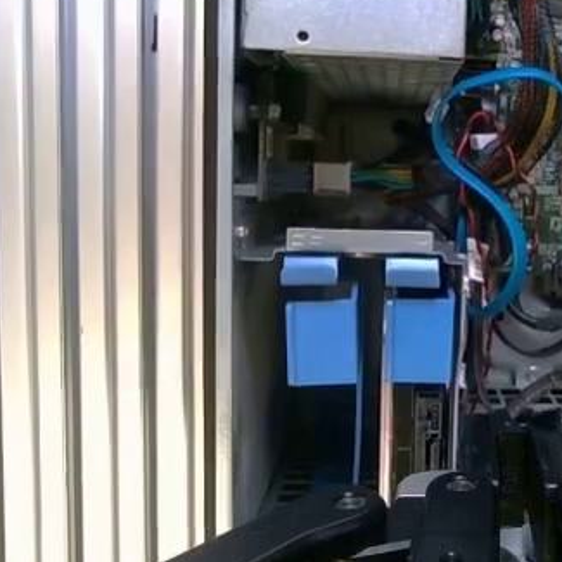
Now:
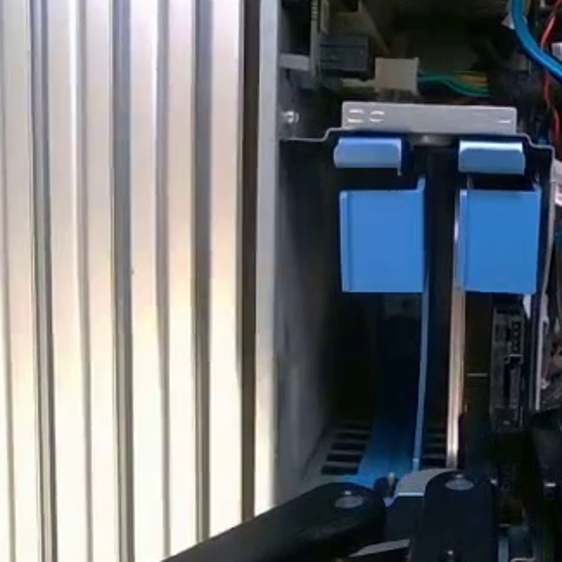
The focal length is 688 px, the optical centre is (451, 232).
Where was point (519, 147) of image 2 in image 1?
[435, 264]
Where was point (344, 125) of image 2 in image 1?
[289, 247]
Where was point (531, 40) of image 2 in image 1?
[449, 154]
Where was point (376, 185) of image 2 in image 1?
[316, 297]
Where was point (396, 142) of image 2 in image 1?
[333, 262]
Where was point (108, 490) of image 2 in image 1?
[58, 538]
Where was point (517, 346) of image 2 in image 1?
[436, 424]
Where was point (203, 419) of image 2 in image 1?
[151, 467]
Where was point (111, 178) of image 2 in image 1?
[59, 245]
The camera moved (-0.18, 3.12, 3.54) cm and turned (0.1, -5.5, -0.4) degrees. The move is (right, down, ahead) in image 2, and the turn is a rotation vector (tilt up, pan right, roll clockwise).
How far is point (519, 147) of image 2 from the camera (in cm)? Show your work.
Match in image 1: (435, 264)
Lens distortion: small
With the camera's turn undone = (435, 264) rotated by (-0.1, 5.5, 0.4) degrees = (501, 265)
Shift in y = 265 − 147 = 118 px
Pixels from centre = 265 − 232 = 33 px
Depth = (focal length × move down − pixels from centre × move ahead) ÷ shift = (688 × 3.12 − 33 × 3.54) ÷ 118 = (2146.56 − 116.82) ÷ 118 = 2029.74 ÷ 118 = 17.2 cm
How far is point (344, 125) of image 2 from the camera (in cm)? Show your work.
Match in image 1: (289, 247)
Lens distortion: small
With the camera's turn undone = (289, 247) rotated by (-0.1, 5.5, 0.4) degrees = (357, 247)
Shift in y = 247 − 125 = 122 px
Pixels from centre = 247 − 232 = 15 px
Depth = (focal length × move down − pixels from centre × move ahead) ÷ shift = (688 × 3.12 − 15 × 3.54) ÷ 122 = (2146.56 − 53.1) ÷ 122 = 2093.46 ÷ 122 = 17.2 cm
